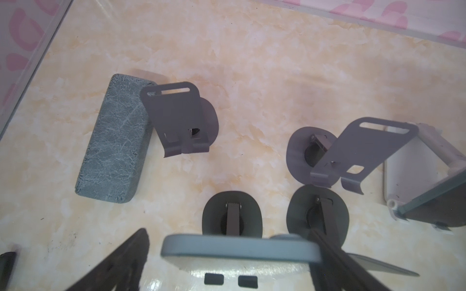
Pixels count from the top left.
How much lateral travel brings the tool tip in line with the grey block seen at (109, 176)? 5.9 inches to the left
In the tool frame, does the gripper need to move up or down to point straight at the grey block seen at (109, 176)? down
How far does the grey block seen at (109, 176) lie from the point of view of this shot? 8.1 inches
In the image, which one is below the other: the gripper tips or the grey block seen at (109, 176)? the gripper tips
